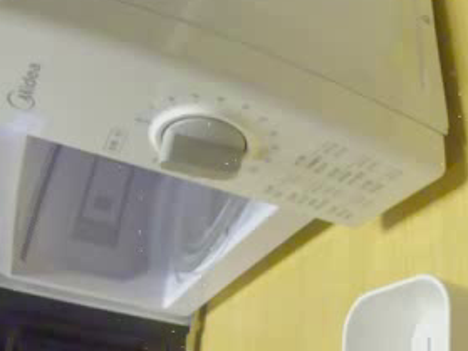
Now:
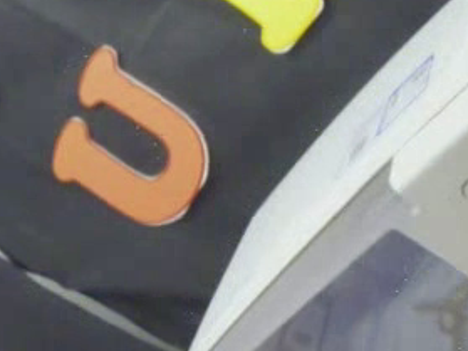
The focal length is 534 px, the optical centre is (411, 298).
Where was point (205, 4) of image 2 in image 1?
out of view
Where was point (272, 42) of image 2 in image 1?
out of view
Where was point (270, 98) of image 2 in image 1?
out of view
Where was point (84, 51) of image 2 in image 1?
out of view
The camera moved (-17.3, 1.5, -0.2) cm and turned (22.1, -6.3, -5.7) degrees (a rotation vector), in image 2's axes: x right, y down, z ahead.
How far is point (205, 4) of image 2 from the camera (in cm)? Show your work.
In image 1: out of view, so can't triangulate
Depth by eye ≈ 60.0 cm
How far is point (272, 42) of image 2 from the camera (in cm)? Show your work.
In image 1: out of view, so can't triangulate
Depth by eye ≈ 64.1 cm
